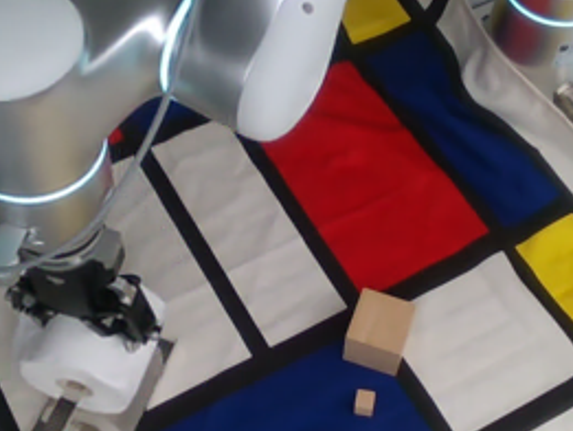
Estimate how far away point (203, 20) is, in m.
0.639
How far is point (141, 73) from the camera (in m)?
0.653
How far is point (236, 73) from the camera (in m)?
0.638
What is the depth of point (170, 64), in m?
0.654
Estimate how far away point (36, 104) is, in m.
0.598
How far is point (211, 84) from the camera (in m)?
0.648
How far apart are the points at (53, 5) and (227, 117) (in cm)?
14.2
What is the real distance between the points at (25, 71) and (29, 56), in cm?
1.1
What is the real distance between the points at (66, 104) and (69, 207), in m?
0.109
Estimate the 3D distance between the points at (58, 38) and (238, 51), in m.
0.116
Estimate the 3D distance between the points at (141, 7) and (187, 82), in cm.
5.7
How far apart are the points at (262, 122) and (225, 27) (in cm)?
6.4
